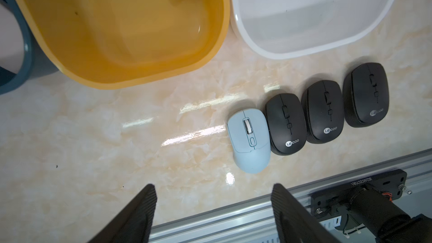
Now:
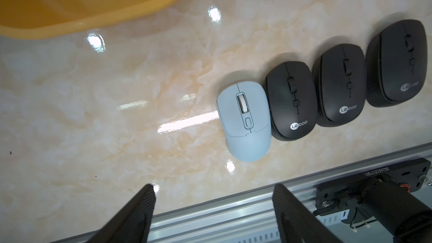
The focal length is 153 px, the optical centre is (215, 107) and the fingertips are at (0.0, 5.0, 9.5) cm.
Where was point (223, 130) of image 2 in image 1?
[232, 147]
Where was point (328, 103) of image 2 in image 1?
[315, 125]
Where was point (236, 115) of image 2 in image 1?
[243, 135]
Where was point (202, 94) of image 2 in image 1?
[215, 118]
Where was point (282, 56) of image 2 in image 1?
[278, 89]
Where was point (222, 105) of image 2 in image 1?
[231, 127]
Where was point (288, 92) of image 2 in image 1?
[283, 117]
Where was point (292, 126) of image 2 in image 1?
[287, 143]
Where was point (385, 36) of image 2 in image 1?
[355, 75]
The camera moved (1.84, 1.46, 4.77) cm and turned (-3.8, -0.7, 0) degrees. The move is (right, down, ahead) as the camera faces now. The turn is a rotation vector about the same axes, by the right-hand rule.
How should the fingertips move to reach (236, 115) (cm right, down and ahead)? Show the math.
Match in image 1: (243, 135)
Lens distortion: small, but non-square pixels can throw off triangulation
Depth by eye ~ 16.9 cm
Right of the camera = (x - centre x) * depth / focal length = (236 - 215) * 16.9 / 153 = 2.3 cm
Down from the camera = (y - centre y) * depth / focal length = (115 - 107) * 16.9 / 153 = 0.9 cm
Offset = (right, down, depth) - fingertips = (2.3, 0.9, 16.9) - (0.0, 5.0, 9.5) = (2.3, -4.1, 7.4) cm
If I closed now, would that point be between the fingertips? no
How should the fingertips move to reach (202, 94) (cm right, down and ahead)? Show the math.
Match in image 1: (215, 118)
Lens distortion: small
Corrected for the turn = (215, 118) rotated by (3.8, 0.7, 0) degrees = (217, 108)
Parallax in x = 217 - 202 = 15 px
Pixels from centre = 217 - 215 = 2 px
Depth = (focal length * move right - pixels from centre * move ahead) / parallax = (153 * 1.84 - 2 * 4.77) / 15 = (281.52 - 9.54) / 15 = 271.98 / 15 = 18.1 cm
Right of the camera = (x - centre x) * depth / focal length = (202 - 215) * 18.1 / 153 = -1.5 cm
Down from the camera = (y - centre y) * depth / focal length = (94 - 107) * 18.1 / 153 = -1.5 cm
Offset = (right, down, depth) - fingertips = (-1.5, -1.5, 18.1) - (0.0, 5.0, 9.5) = (-1.5, -6.5, 8.6) cm
If I closed now, would that point be between the fingertips? no
